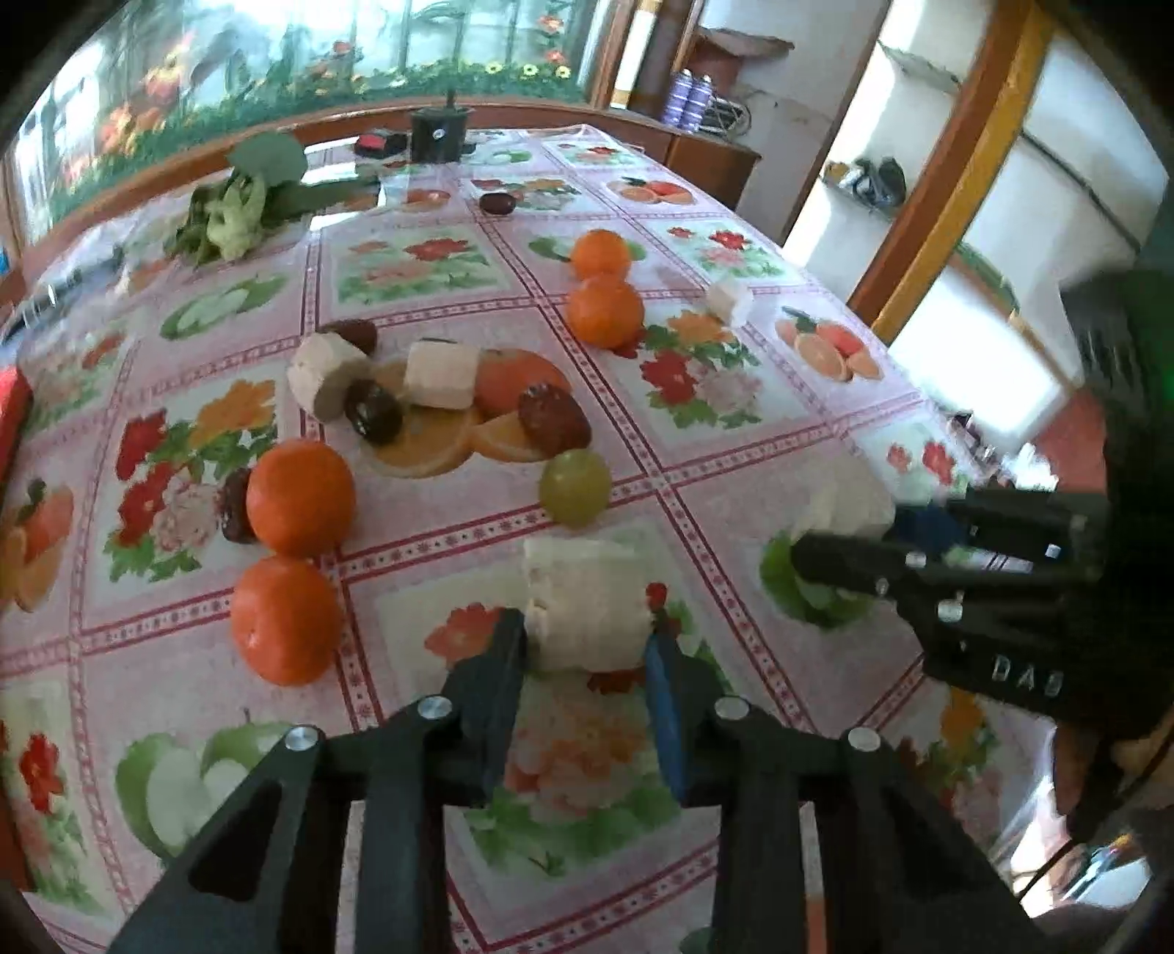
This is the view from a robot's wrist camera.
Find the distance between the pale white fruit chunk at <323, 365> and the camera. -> 13.4 cm
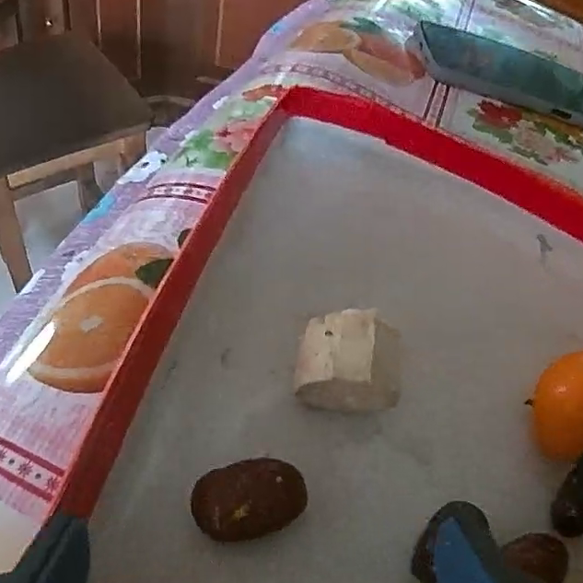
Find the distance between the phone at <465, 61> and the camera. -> 30.6 cm
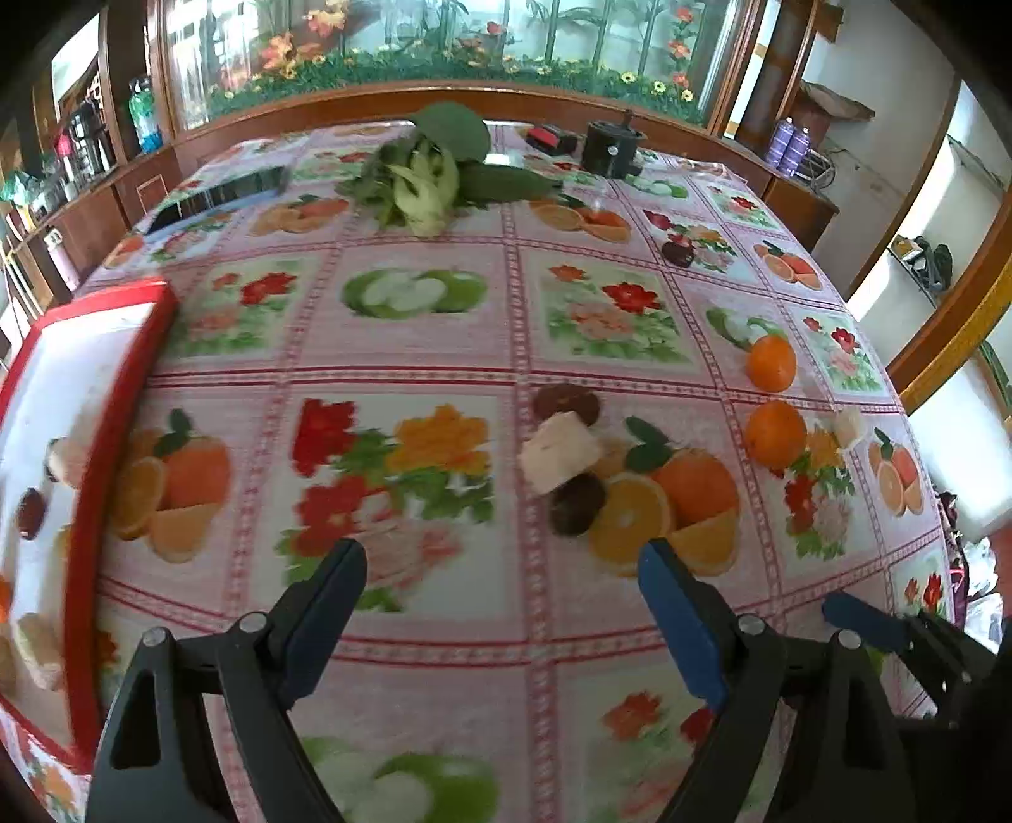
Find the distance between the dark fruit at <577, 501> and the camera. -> 14.5 cm
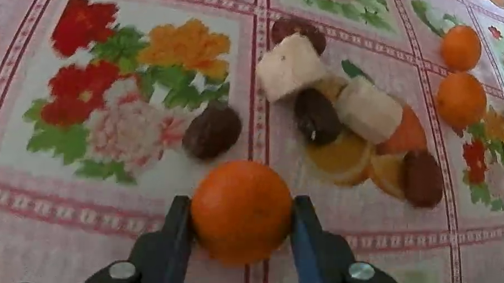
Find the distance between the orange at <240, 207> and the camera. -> 10.2 cm
